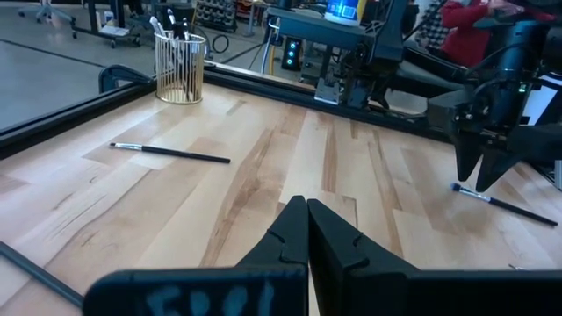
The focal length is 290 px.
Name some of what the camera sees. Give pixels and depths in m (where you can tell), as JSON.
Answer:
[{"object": "long brush", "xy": [171, 153], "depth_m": 0.342}, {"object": "wire holder", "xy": [180, 68]}]

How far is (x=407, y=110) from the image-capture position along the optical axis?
618mm

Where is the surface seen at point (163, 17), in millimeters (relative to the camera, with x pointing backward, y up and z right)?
(-447, 228, -190)

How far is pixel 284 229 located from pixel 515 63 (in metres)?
0.37

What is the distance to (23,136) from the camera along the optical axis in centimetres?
29.8

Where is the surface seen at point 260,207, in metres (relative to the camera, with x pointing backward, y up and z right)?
(-0.294, -0.048, -0.024)

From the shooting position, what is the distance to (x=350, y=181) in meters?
0.37

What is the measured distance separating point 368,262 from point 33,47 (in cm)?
411.3

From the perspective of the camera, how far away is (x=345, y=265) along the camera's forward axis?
6.1 cm

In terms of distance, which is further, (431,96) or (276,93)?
(431,96)

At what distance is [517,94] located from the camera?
0.32 metres

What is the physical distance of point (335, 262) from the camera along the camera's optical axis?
0.220 feet

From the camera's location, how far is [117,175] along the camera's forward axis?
11.47 inches

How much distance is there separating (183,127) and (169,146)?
0.06m

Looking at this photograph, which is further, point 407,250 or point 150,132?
point 150,132

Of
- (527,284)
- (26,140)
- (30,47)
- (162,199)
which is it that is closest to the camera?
(527,284)

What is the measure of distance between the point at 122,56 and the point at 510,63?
3865 mm

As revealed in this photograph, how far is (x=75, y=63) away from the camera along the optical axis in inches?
111.72
